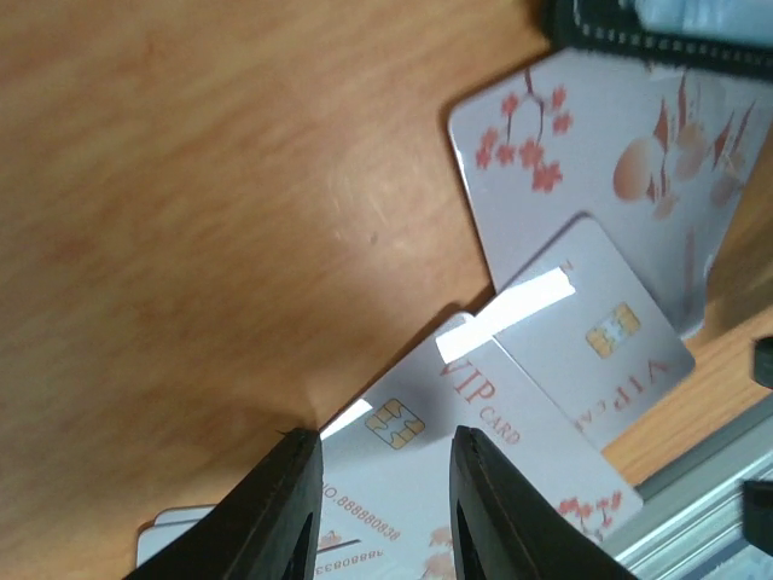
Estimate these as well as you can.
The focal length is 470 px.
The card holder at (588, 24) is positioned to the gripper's right.
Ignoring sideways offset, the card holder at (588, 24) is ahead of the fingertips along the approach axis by 0.4 in.
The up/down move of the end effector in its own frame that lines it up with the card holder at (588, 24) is 3.0 in up.
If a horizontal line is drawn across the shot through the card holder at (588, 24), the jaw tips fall below it.
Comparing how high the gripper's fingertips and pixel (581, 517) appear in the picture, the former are higher.
